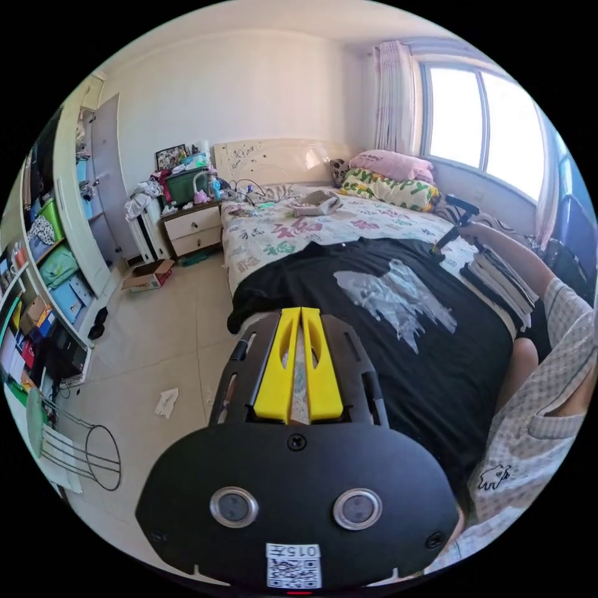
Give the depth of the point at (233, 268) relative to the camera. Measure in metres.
Roughly 0.571m.
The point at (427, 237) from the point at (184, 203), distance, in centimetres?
Around 207.9cm.
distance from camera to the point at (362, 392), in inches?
Its depth is about 2.6in.
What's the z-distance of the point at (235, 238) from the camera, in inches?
Roughly 29.9in from the viewpoint.
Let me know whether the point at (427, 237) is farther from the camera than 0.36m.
Yes.
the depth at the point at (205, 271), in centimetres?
Close to 145.5cm.
